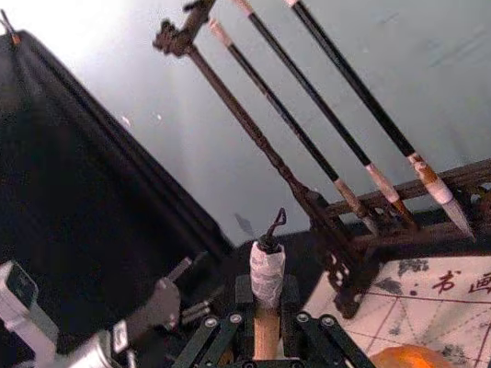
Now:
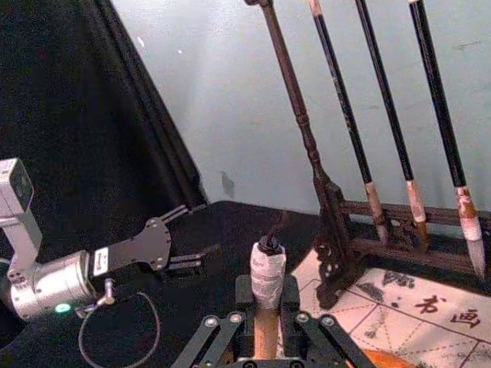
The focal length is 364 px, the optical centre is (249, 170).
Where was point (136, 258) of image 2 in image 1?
[151, 322]
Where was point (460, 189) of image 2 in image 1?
[411, 158]
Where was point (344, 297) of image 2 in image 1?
[364, 301]
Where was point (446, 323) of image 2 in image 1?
[464, 296]
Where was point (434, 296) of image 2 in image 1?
[449, 272]
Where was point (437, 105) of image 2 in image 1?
[355, 86]
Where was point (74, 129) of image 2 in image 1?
[89, 218]
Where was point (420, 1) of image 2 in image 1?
[300, 1]
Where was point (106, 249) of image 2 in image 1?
[123, 323]
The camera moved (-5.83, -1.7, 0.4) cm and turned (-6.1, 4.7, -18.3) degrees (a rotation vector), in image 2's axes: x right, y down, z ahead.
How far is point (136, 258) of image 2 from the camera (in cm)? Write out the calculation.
Match in image 1: (151, 322)
Lens distortion: small
Without the rotation = (151, 322) rotated by (6.1, -4.7, 18.3) degrees = (85, 240)
Parallax in x = 85 − 136 = -51 px
Pixels from centre = 85 − 249 = -164 px
Depth = (focal length × move right − pixels from centre × move ahead) ÷ parallax = (364 × (-5.83) − (-164) × 0.4) ÷ (-51) = (-2122.12 − (-65.6)) ÷ (-51) = -2056.52 ÷ (-51) = 40.3 cm
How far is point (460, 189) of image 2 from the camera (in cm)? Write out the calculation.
Match in image 1: (411, 158)
Lens distortion: small
Without the rotation = (411, 158) rotated by (6.1, -4.7, 18.3) degrees = (379, 166)
Parallax in x = 379 − 460 = -81 px
Pixels from centre = 379 − 249 = 130 px
Depth = (focal length × move right − pixels from centre × move ahead) ÷ parallax = (364 × (-5.83) − 130 × 0.4) ÷ (-81) = (-2122.12 − 52) ÷ (-81) = -2174.12 ÷ (-81) = 26.8 cm
